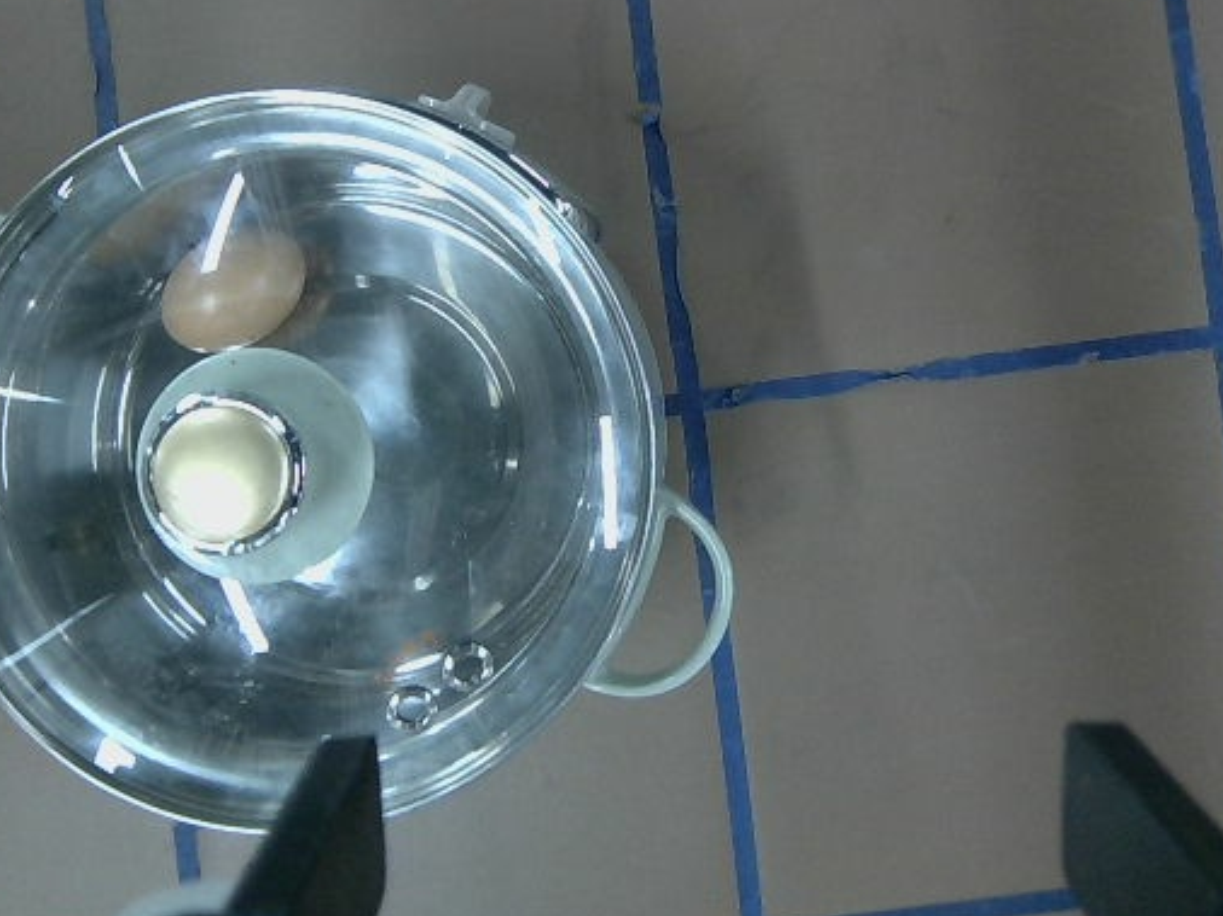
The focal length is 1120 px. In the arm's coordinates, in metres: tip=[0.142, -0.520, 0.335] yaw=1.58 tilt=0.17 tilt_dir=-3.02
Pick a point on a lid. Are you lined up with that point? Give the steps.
Lid: pixel (458, 395)
Going straight down, the gripper lands at: (677, 538)
Gap right in the picture ≈ -0.086 m
Gap up in the picture ≈ 0.064 m
Picture right, in the arm's axes = (cos(yaw), sin(yaw)) = (cos(1.58), sin(1.58)) = (-0.009, 1.000)
Picture up, in the arm's axes = (-sin(yaw), cos(yaw)) = (-1.000, -0.009)
Move = gap right × picture right + gap up × picture up = -0.086 × (-0.009, 1.000) + 0.064 × (-1.000, -0.009) = (-0.063, -0.087) m
New position = tip + move = (0.142, -0.520) + (-0.063, -0.087) = (0.079, -0.607) m
Length of the move = √((-0.063)² + (-0.087)²) = 0.107 m
Lined up (within 0.02 m)? 0.107 ≥ 0.02, so no
